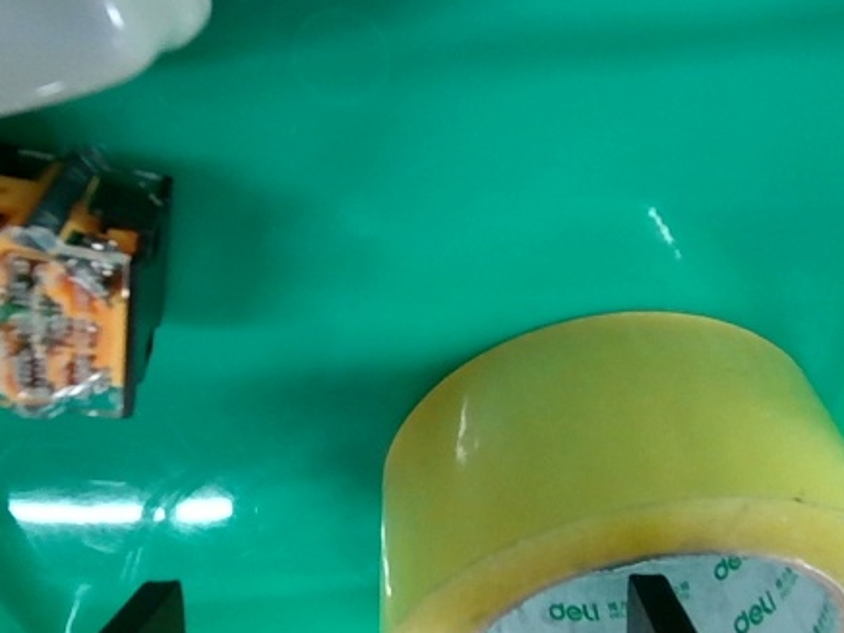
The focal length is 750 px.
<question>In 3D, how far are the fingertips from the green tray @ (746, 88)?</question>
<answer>About 122 mm</answer>
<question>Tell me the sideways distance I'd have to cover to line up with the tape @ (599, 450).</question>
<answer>35 mm right</answer>
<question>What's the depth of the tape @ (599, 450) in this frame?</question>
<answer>About 132 mm</answer>
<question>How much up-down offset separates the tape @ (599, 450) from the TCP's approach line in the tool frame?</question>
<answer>40 mm up</answer>
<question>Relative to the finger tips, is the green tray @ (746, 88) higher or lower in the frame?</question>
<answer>Higher</answer>
